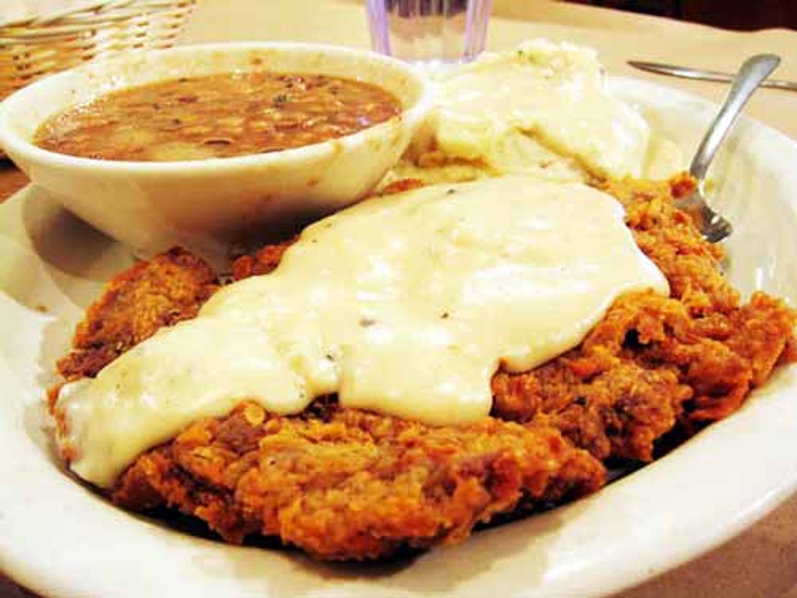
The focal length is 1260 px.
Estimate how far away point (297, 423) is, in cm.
39.2
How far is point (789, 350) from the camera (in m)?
0.409
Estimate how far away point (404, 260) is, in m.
0.430
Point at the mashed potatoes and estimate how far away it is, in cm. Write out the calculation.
Pixel: (530, 120)
Edges: (418, 136), (641, 117)
Apparent size = √((641 - 418)² + (136 - 117)²) = 224 px
Actual size ≈ 9.6 cm
Depth = focal length × actual size / apparent size = 1260 × 9.6 / 224 = 54.0 cm
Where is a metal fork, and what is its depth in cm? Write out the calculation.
Pixel: (714, 141)
Edges: (697, 227), (753, 56)
Apparent size = √((753 - 697)² + (227 - 56)²) = 180 px
Actual size ≈ 7.8 cm
Depth = focal length × actual size / apparent size = 1260 × 7.8 / 180 = 54.6 cm
